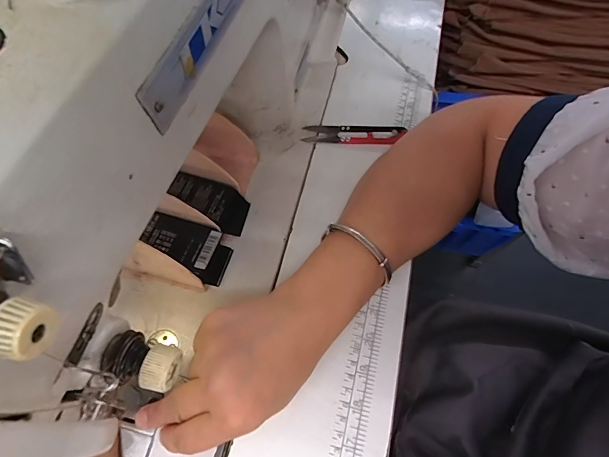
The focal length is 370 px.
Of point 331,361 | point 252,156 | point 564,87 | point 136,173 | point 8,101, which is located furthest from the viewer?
point 564,87

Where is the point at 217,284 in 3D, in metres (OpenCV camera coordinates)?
(-0.074, 0.047, 0.313)

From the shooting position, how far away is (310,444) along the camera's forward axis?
10.53 inches

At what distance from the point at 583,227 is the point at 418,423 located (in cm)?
25.6

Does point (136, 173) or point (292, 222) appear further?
point (292, 222)

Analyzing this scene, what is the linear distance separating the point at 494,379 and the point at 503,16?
0.461 metres

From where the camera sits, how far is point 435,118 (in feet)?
1.056

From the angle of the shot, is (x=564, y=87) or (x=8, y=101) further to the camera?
(x=564, y=87)

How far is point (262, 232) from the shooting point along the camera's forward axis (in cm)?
33.6

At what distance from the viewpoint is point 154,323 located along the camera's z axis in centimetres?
30.2

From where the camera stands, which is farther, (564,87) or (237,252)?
(564,87)

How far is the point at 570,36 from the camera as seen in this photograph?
49.8 centimetres

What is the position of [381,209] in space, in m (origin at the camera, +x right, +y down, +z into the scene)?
(0.059, -0.014, 0.285)

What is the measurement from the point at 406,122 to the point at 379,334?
0.224 meters

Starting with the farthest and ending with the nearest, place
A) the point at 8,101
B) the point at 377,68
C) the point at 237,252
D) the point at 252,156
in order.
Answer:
the point at 377,68
the point at 252,156
the point at 237,252
the point at 8,101

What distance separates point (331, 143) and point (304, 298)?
18.5 centimetres

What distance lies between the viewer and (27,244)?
0.374 feet

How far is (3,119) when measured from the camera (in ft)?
0.364

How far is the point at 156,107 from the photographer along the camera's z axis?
0.508 ft

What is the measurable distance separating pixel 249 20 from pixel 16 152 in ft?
0.519

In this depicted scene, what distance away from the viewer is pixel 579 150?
0.240 metres

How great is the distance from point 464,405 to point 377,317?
0.602 feet

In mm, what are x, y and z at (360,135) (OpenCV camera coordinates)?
(57, -96, 379)
